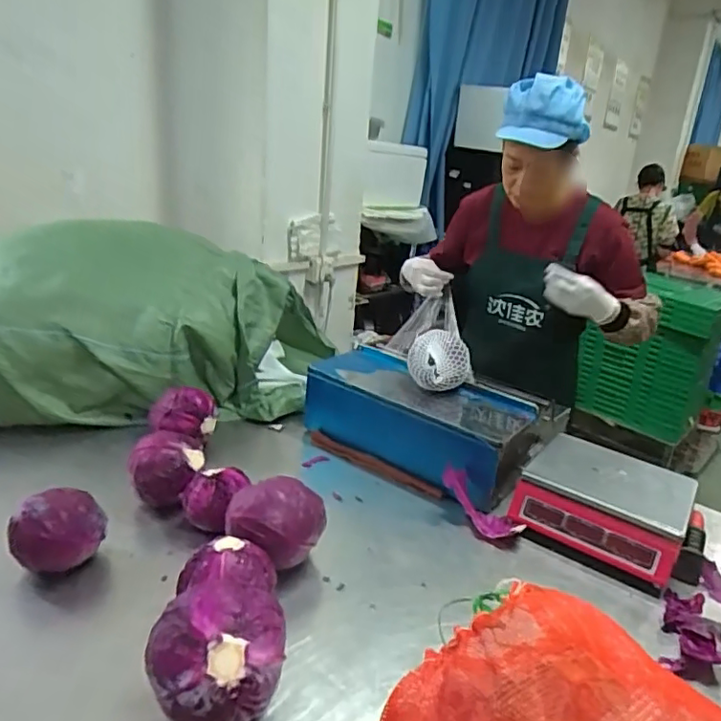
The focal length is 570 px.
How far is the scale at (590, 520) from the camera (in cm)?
111.0
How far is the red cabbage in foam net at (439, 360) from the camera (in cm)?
120.8
